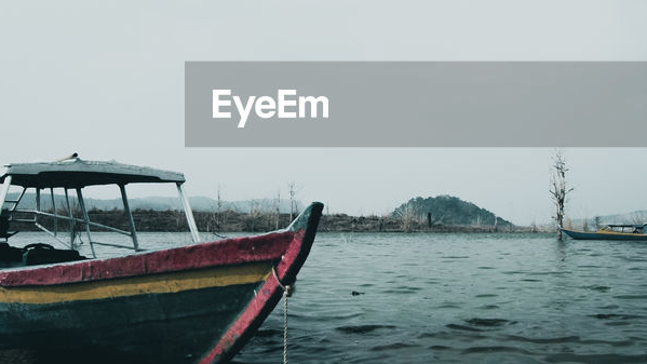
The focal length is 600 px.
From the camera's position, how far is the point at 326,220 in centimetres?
6326

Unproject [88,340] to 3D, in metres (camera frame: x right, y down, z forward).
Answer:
(-2.87, 1.94, 8.22)

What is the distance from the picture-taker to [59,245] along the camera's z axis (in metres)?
13.2

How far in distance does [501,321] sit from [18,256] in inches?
367

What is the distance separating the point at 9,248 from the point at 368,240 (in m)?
34.2

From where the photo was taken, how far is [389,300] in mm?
14398

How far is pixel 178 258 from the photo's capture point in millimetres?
7097

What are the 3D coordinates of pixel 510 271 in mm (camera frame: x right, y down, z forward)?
(6613, 3106, 20775)

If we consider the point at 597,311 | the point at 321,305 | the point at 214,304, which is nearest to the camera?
the point at 214,304

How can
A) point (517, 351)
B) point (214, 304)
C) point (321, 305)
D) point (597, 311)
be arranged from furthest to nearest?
point (321, 305) > point (597, 311) > point (517, 351) > point (214, 304)

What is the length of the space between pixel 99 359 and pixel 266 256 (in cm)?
309

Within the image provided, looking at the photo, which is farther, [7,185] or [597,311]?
[597,311]

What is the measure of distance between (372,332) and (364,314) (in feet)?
6.01

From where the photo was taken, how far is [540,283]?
55.5 feet

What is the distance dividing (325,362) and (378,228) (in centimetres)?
5252

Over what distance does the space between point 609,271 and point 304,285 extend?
419 inches

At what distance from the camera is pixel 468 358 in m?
8.68

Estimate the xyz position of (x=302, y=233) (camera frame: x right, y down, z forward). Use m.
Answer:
(-0.17, 0.52, 6.41)

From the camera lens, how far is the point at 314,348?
32.1 feet

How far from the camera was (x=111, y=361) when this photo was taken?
825cm

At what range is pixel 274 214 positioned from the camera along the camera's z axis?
61.1m

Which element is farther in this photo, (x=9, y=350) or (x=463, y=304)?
(x=463, y=304)
